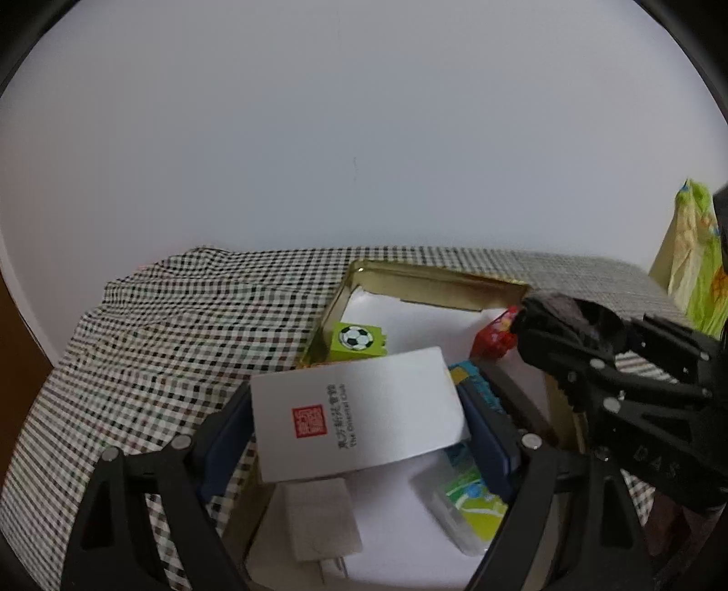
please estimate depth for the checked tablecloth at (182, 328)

Somewhere near 27.9 cm.

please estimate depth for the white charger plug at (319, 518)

Somewhere near 11.6 cm.

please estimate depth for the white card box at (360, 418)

Somewhere near 9.0 cm.

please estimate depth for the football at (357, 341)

Somewhere near 21.8 cm.

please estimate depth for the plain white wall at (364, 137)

Somewhere near 34.3 cm.

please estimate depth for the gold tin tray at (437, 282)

Somewhere near 27.7 cm.

